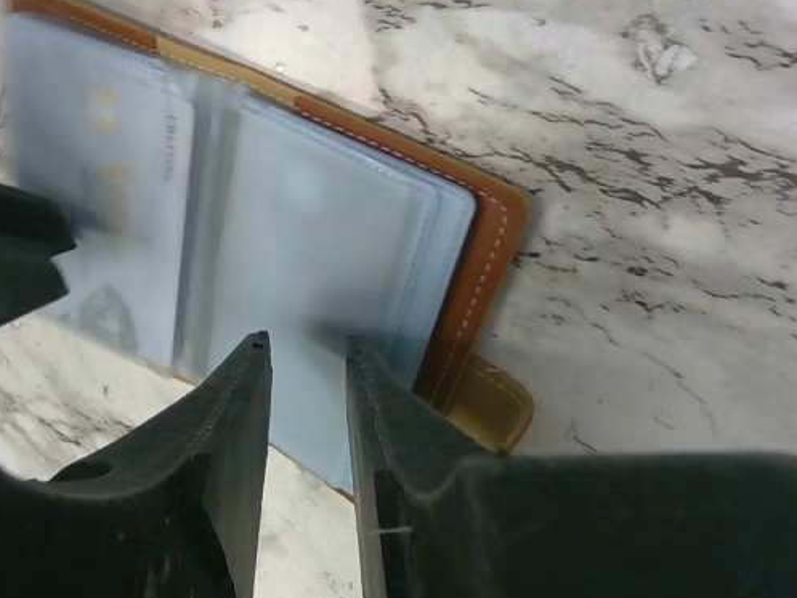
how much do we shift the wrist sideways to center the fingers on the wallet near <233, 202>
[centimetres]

Maybe 1.9 cm to the left.

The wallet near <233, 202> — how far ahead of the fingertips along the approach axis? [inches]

1.3 in ahead.

